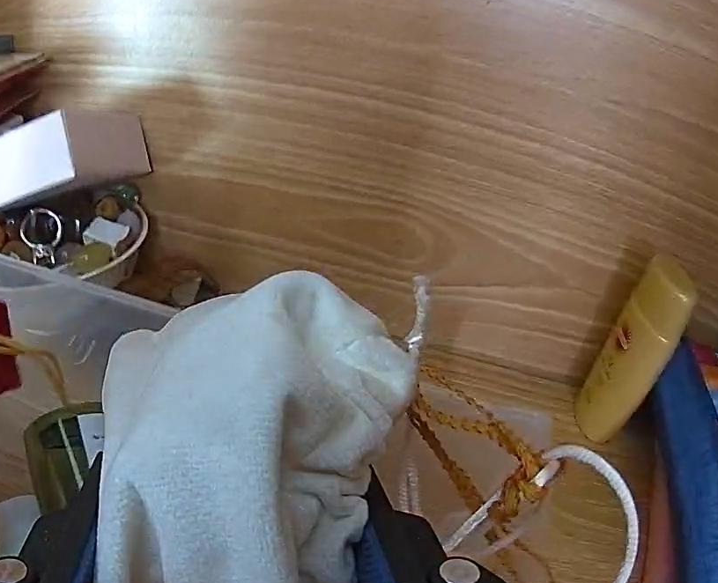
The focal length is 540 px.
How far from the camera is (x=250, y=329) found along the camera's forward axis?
9.8 cm

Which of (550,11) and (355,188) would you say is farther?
(355,188)

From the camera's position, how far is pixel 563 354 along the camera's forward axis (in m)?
0.312

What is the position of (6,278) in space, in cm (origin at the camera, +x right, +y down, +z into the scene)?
(-15.1, -0.8, 20.0)

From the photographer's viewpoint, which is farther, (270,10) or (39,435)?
(270,10)

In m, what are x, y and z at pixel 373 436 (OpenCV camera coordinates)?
(0.003, 0.026, 0.098)

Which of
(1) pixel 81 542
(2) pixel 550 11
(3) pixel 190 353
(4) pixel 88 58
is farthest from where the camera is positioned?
(4) pixel 88 58

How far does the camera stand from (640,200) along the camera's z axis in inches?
10.14

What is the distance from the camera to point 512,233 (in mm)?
280

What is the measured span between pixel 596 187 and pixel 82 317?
0.252 m

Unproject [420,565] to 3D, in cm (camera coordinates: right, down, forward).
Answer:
(1.2, 4.4, 8.0)

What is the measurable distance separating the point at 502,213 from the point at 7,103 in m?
0.272

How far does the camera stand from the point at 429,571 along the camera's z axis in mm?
79

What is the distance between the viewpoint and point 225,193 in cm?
29.0

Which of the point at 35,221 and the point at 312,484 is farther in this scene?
the point at 35,221

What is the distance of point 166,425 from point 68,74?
265mm

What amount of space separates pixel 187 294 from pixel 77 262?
0.077 metres

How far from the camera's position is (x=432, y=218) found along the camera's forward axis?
0.283 m

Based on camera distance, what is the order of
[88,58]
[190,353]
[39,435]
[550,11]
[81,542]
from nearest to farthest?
[81,542] → [190,353] → [39,435] → [550,11] → [88,58]

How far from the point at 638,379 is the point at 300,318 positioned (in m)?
0.216

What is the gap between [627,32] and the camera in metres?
0.216

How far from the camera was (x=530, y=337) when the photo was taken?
0.310m

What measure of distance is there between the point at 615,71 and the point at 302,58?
0.153 metres
